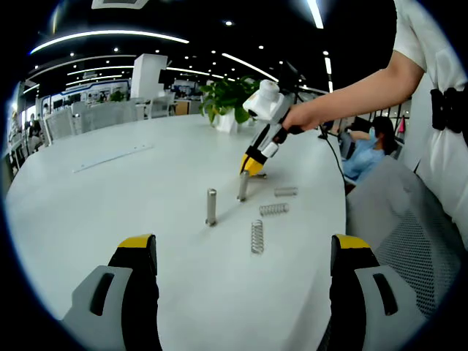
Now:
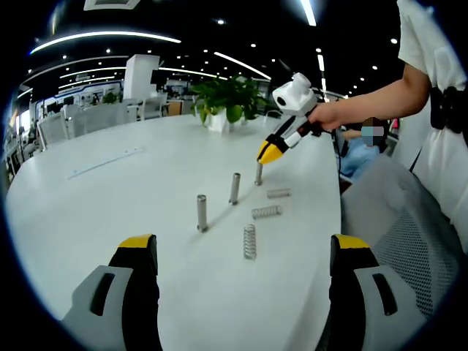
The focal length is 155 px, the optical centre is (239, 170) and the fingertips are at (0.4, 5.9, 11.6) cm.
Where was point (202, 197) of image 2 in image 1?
[213, 191]
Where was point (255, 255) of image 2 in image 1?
[262, 250]
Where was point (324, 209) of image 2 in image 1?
[328, 209]
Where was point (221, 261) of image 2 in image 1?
[228, 255]
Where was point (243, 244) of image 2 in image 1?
[250, 239]
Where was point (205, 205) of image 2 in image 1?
[215, 200]
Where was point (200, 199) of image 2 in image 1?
[211, 192]
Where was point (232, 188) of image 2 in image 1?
[240, 185]
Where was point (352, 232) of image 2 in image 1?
[356, 233]
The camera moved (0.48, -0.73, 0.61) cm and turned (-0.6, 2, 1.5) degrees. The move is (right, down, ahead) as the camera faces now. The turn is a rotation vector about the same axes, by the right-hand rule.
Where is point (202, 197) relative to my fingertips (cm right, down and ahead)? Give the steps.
In image 1: (213, 191)
Lens distortion: small
Corrected for the turn = (213, 191) rotated by (0.6, -2, -1.5) degrees = (208, 190)
Parallax in y = 190 − 197 = -7 px, too small to triangulate
Depth by eye ≈ 18.4 cm
Right of the camera = (x − centre x) × depth ÷ focal length = (202 − 239) × 18.4 ÷ 155 = -4.4 cm
Down from the camera = (y − centre y) × depth ÷ focal length = (197 − 170) × 18.4 ÷ 155 = 3.2 cm
From the fingertips = (right, down, depth) − fingertips = (-4.4, 3.2, 18.4) − (0.4, 5.9, 11.6) = (-4.8, -2.7, 6.8) cm
Between the fingers? no
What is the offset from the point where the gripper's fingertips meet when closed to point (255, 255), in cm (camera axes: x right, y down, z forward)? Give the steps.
In image 1: (262, 250)
Lens distortion: too large to triangulate
Depth by eye ≈ 18.0 cm
Right of the camera ≈ 2.0 cm
Down from the camera ≈ 11.1 cm
From the fingertips = (right, down, depth) − fingertips = (2.0, 11.1, 18.0) − (0.4, 5.9, 11.6) = (1.6, 5.2, 6.4) cm
Between the fingers? no
